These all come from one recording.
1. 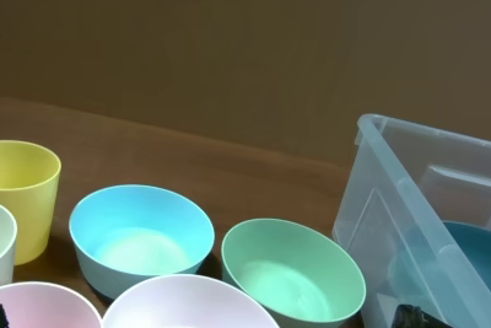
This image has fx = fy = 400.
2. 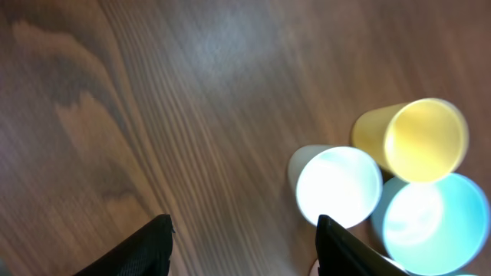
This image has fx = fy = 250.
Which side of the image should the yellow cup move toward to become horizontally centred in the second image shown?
Left

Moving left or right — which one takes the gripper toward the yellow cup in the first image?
Left

